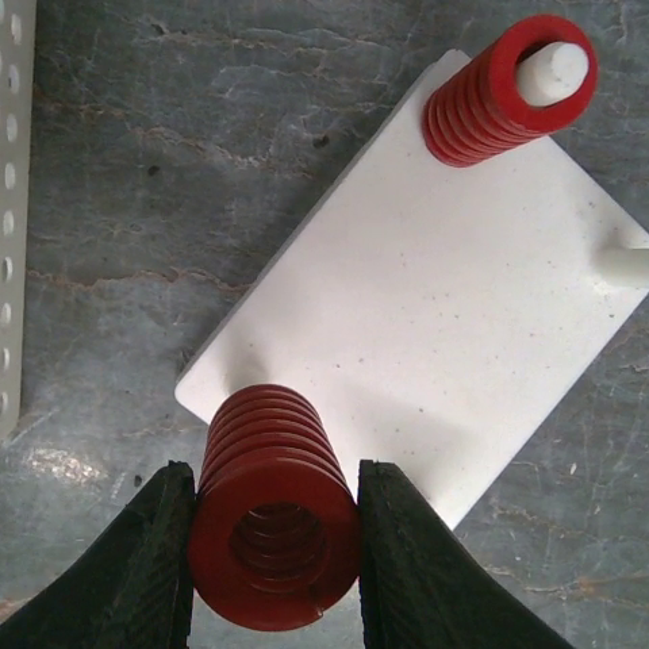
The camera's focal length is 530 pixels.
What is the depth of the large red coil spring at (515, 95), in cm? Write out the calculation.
True size ≈ 5.6 cm
Edge pixels: (440, 160), (585, 37)
Apparent size = √((585 − 440)² + (160 − 37)²) = 190 px
Distance = focal length × true size ÷ apparent size = 530 × 5.6 ÷ 190 = 15.6 cm
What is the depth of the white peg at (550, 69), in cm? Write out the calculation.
True size ≈ 1.4 cm
Edge pixels: (541, 50), (565, 98)
Apparent size = √((565 − 541)² + (98 − 50)²) = 54 px
Distance = focal length × true size ÷ apparent size = 530 × 1.4 ÷ 54 = 13.7 cm
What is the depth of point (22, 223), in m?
0.182
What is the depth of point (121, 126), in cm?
19.2
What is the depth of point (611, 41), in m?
0.205
